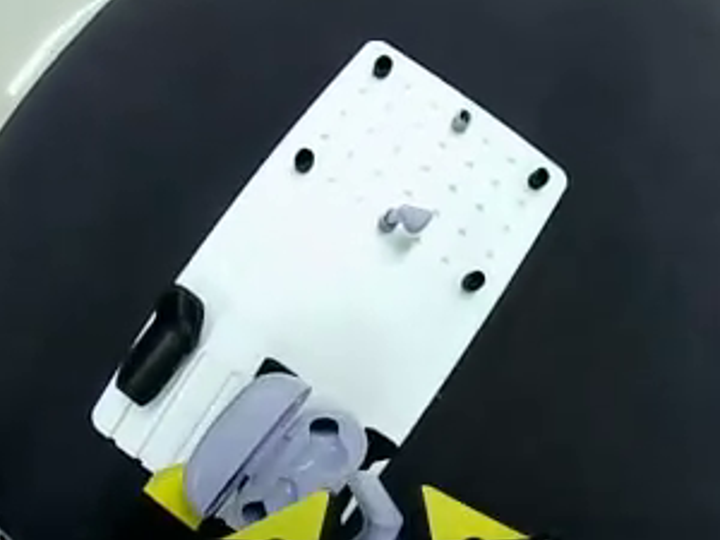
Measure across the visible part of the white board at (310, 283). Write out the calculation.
Actual span ≈ 15.7 cm
Endpoints: (219, 221), (445, 376)
Span in pixels = √((445 - 219)² + (376 - 221)²) = 274 px
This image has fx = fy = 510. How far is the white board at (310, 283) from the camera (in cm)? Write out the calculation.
Distance from the camera = focal length · actual span / span in pixels = 510 · 15.7 / 274 = 29.2 cm
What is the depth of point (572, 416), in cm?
30.6
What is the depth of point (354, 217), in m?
0.287
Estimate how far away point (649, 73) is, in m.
0.339
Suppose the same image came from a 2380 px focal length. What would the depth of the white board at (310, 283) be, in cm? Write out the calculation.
Distance from the camera = focal length · actual span / span in pixels = 2380 · 15.7 / 274 = 136.4 cm
